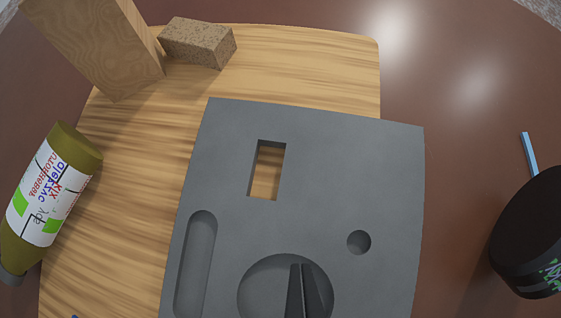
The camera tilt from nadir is 19°.
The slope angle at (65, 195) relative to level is 82°.
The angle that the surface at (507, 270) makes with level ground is 88°.
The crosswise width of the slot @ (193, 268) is 2 cm.
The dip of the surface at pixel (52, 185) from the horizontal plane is 52°.
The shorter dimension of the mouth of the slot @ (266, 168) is 2 cm.
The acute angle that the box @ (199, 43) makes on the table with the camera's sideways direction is 25°.
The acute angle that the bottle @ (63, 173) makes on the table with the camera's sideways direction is 54°.
